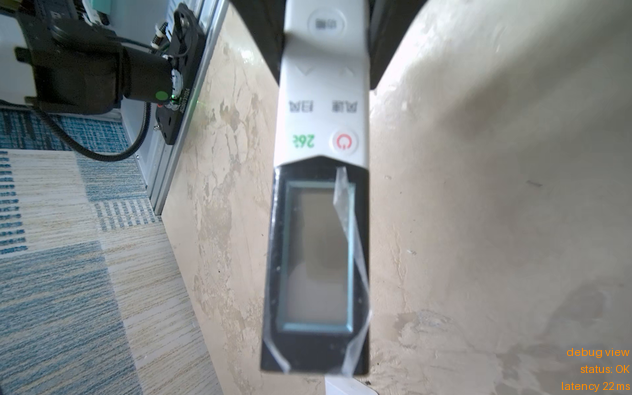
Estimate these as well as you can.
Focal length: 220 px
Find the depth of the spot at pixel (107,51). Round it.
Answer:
about 27 centimetres
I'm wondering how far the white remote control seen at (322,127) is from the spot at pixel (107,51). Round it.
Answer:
about 34 centimetres
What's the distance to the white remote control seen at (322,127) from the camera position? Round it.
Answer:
about 7 centimetres
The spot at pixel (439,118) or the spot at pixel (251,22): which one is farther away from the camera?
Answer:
the spot at pixel (439,118)
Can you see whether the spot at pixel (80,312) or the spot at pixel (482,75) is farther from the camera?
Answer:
the spot at pixel (80,312)
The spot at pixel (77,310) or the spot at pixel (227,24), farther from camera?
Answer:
the spot at pixel (77,310)
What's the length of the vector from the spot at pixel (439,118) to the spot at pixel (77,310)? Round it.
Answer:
about 59 centimetres
